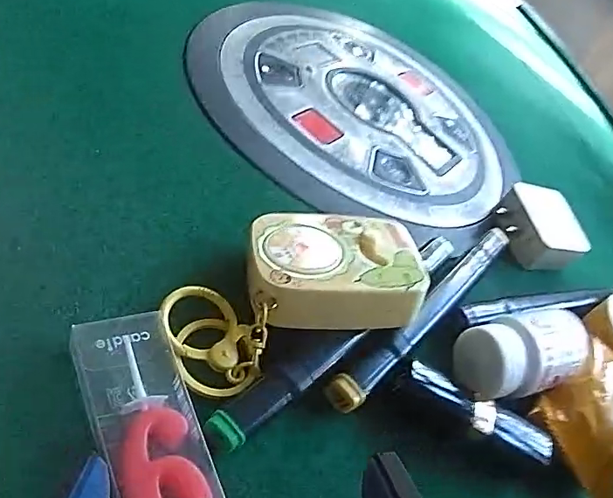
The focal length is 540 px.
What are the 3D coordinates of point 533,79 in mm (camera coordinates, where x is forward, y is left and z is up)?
(513, -241, 181)

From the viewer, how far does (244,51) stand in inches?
11.90

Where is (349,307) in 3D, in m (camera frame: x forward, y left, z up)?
(0.181, -0.015, -0.019)

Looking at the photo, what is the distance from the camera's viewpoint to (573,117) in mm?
504

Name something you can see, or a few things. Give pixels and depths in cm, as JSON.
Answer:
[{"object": "green table", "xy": [110, 121], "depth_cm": 22.5}, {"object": "yellow keychain case", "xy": [336, 271], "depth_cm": 18.7}, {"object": "white charger", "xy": [545, 226], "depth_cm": 28.1}, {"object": "gold packet", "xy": [595, 418], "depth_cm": 20.6}, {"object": "white pill bottle", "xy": [519, 354], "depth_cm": 19.6}, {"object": "round grey control panel", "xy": [353, 113], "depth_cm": 30.3}]

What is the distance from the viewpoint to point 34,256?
170 millimetres

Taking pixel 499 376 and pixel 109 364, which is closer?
pixel 109 364

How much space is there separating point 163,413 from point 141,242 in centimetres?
7.2

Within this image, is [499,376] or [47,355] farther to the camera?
[499,376]

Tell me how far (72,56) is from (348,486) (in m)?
0.235

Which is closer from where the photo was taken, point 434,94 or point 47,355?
point 47,355

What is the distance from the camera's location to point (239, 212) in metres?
0.221

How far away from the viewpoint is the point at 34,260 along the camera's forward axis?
0.553 ft

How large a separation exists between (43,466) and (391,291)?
0.125 meters

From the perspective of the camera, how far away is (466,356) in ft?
0.673

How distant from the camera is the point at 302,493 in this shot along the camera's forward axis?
159mm

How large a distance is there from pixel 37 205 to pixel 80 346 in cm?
6.6

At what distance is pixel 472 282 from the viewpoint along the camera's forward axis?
0.239 metres
